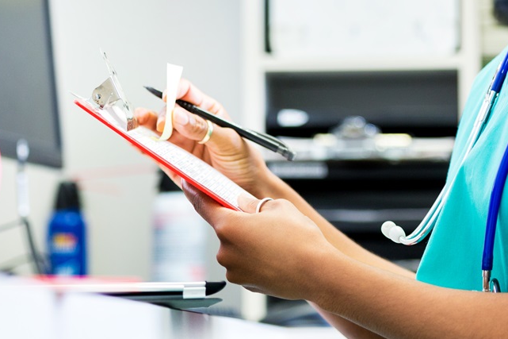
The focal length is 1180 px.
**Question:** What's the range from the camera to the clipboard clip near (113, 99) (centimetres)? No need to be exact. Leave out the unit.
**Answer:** 90

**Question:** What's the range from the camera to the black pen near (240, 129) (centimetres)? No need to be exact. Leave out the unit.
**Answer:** 101

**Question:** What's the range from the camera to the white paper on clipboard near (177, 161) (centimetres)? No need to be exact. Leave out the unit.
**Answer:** 84

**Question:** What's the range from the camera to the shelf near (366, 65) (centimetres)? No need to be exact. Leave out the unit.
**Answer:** 193

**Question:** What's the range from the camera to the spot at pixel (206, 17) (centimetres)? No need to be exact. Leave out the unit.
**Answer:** 224

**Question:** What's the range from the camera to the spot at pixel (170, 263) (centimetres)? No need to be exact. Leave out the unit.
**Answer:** 180

